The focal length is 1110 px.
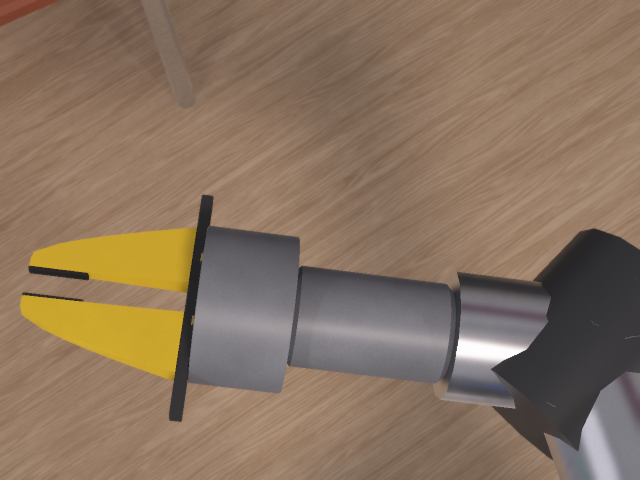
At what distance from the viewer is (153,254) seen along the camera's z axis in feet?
1.784

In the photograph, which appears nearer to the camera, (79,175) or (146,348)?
(146,348)

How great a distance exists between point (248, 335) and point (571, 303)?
153 millimetres

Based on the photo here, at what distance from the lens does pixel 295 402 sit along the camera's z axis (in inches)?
58.15

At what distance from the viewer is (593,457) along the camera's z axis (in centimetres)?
50.2

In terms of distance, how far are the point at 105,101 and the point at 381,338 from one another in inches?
44.81

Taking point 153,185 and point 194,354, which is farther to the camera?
point 153,185

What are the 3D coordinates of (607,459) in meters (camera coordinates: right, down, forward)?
(0.130, 0.099, 0.499)

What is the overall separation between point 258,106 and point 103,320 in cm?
107.9

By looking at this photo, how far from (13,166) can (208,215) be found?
1072mm

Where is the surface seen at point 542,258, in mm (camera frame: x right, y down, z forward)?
(307, 25, 1525)

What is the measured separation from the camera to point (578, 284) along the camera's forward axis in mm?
527

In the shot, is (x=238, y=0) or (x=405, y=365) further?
(x=238, y=0)

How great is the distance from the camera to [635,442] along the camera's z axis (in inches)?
19.61

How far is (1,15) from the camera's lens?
3.674 ft

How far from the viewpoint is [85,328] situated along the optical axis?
1.710 ft

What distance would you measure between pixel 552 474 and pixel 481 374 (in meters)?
0.992

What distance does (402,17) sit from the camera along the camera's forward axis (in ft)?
5.288

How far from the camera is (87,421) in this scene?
1471 mm

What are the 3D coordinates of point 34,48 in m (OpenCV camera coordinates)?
(-0.413, -0.277, 1.601)

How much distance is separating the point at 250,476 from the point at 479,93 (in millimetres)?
625
